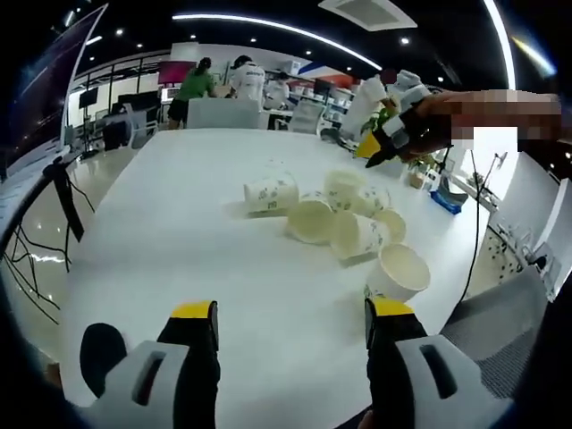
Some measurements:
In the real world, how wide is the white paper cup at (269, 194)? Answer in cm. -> 5.7 centimeters
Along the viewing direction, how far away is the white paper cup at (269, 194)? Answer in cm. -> 31.8 centimeters
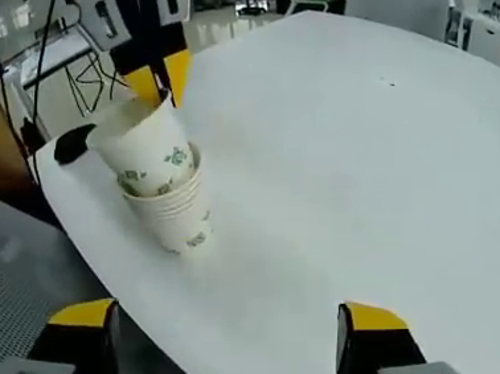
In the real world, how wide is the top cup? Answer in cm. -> 6.5 centimeters
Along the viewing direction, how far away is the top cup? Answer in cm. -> 18.9 centimeters
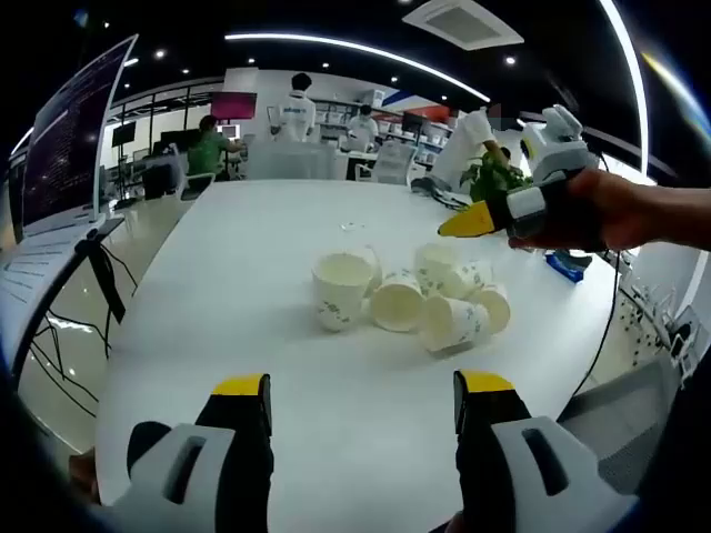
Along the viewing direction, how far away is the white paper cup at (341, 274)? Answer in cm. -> 30.0 centimeters
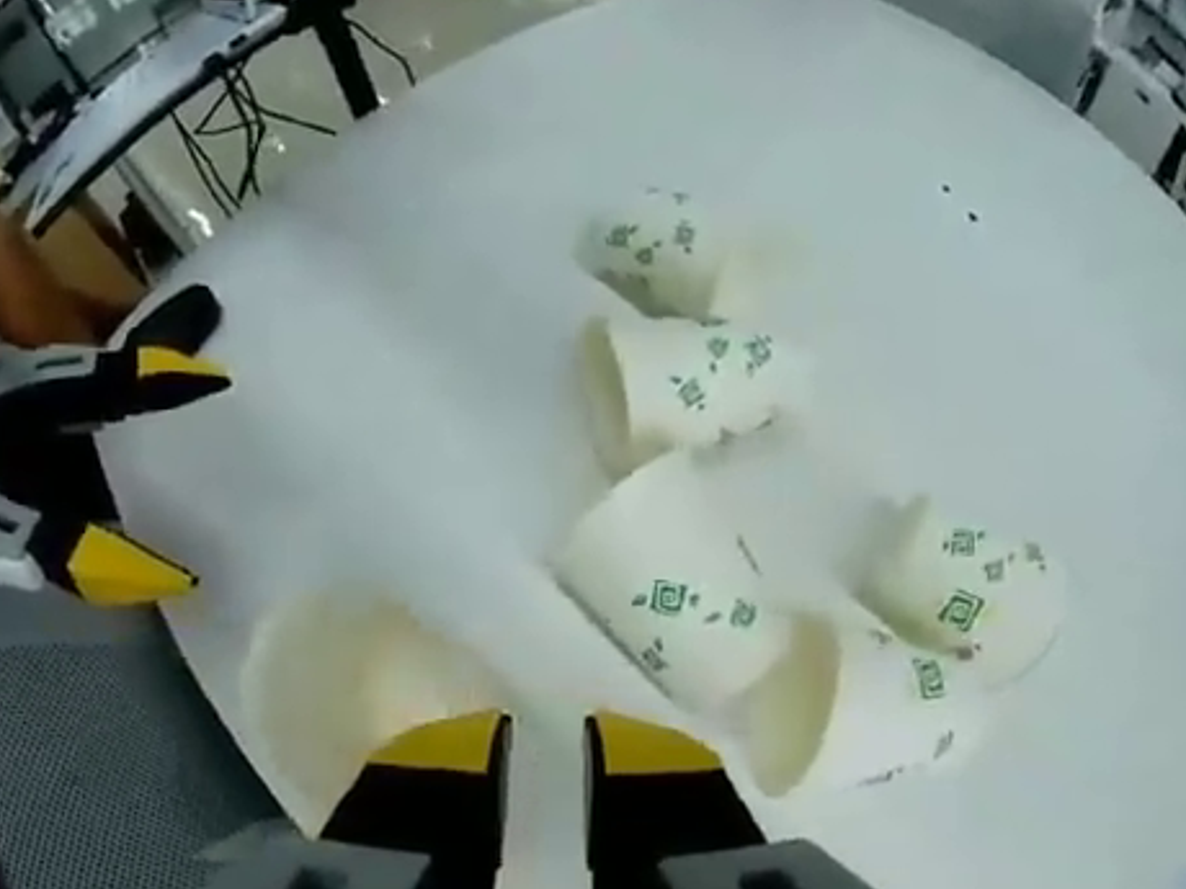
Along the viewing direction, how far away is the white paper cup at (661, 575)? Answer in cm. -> 17.4 centimeters
